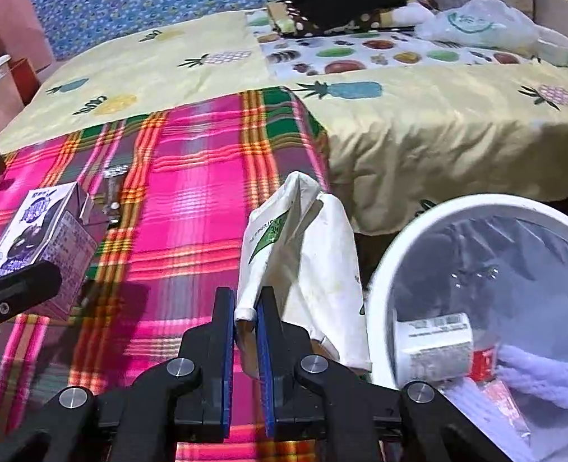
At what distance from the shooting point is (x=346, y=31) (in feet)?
2.930

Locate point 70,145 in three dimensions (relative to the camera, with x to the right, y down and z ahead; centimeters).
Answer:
(-29.9, -12.0, 41.0)

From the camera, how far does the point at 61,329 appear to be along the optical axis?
21.3cm

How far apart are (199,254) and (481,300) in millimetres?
272

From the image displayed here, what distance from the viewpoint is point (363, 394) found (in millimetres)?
70

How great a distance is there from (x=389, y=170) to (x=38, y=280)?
514mm

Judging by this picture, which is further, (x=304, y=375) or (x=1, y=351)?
(x=1, y=351)

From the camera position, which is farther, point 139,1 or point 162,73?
point 139,1

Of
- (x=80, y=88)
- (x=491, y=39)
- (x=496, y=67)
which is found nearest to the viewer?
(x=496, y=67)

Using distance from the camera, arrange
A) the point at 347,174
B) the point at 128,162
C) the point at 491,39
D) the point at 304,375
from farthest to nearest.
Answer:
the point at 491,39
the point at 347,174
the point at 128,162
the point at 304,375

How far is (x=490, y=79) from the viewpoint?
609mm

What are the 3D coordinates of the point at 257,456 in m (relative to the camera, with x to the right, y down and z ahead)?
(-0.010, 0.119, 0.154)

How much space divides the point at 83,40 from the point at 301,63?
1.068m

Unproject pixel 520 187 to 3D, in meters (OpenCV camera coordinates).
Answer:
(0.470, -0.077, 0.561)

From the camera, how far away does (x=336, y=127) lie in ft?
1.690

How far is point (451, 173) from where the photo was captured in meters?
0.540

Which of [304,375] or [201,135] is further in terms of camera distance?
[201,135]

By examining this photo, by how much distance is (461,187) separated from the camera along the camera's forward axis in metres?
0.559

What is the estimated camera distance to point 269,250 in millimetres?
129

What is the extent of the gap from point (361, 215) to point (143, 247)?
1.346 feet

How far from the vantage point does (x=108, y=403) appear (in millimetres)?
64

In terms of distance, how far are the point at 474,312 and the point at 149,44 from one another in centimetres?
122.5

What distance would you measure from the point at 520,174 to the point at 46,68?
5.721ft
